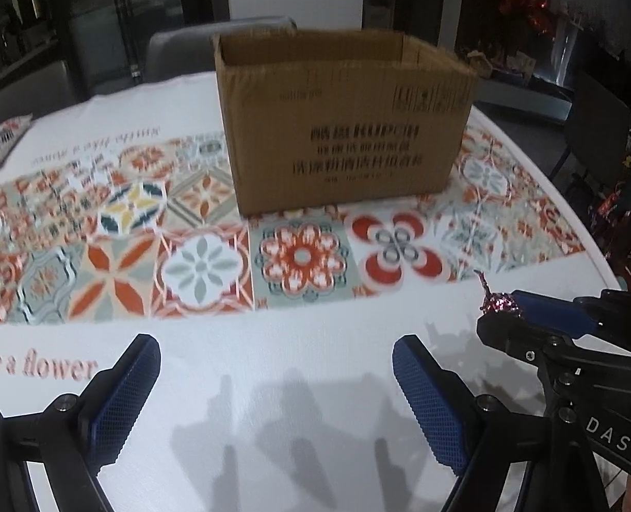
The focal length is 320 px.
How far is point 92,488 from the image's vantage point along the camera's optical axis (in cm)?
3.9

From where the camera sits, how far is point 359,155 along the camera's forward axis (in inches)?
10.91

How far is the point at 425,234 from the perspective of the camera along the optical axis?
31.0 centimetres

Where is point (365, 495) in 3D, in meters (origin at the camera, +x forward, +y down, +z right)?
(0.165, 0.158, 0.039)

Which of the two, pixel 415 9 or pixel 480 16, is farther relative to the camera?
pixel 415 9

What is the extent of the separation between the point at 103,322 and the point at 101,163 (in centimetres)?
27.7

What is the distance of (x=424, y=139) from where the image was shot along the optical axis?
0.912 ft

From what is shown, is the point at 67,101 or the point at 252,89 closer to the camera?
the point at 252,89

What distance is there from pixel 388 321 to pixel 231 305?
0.418 ft

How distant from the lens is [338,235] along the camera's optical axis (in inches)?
11.87

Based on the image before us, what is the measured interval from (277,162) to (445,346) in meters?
0.21

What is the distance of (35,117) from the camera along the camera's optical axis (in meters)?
0.55

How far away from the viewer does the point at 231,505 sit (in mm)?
155

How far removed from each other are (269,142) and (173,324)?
167mm

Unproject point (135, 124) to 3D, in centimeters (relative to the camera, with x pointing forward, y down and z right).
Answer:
(44.4, -22.7, -30.0)

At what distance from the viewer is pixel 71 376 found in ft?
0.62

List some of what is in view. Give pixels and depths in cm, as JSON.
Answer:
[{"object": "cardboard box", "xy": [344, 118], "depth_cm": 24.1}, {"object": "tablecloth", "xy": [228, 416], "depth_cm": 19.3}]

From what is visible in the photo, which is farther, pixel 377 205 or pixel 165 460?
pixel 377 205
